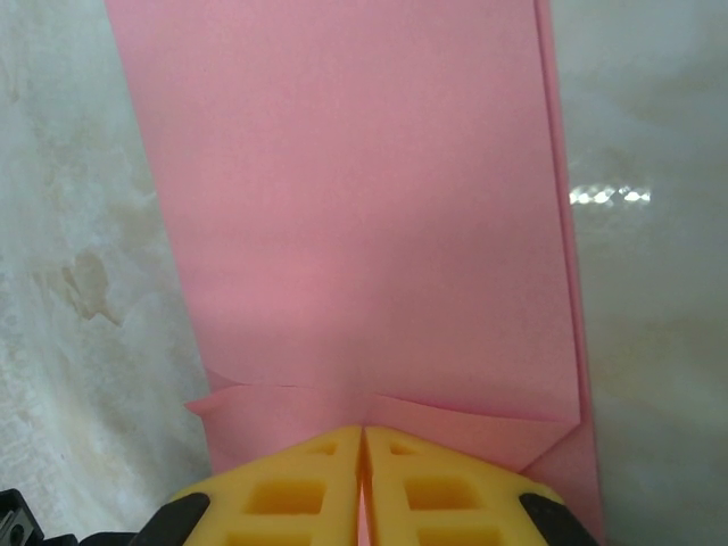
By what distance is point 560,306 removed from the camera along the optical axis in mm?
65

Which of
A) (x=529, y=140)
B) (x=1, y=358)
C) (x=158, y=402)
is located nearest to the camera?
(x=529, y=140)

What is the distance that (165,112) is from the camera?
11.1cm

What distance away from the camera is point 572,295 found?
6.3 centimetres

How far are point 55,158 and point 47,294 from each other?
66mm

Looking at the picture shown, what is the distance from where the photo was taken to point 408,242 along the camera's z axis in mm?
78

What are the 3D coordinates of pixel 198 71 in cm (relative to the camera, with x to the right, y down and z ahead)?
(-3.8, -4.7, 10.1)

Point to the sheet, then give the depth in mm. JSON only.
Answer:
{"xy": [353, 205], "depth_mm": 83}

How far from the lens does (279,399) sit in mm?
108

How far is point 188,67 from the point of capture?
10.2 centimetres

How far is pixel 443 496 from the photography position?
7.1 centimetres

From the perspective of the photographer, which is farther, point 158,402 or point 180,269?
point 158,402

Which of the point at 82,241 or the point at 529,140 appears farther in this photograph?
the point at 82,241

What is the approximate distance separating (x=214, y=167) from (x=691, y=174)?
9.1 cm

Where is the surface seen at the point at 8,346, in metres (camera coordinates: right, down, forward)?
(-0.198, 0.038, 0.246)

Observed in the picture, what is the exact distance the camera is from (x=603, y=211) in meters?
0.059

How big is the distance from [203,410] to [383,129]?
0.099m

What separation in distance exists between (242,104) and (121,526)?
0.656 feet
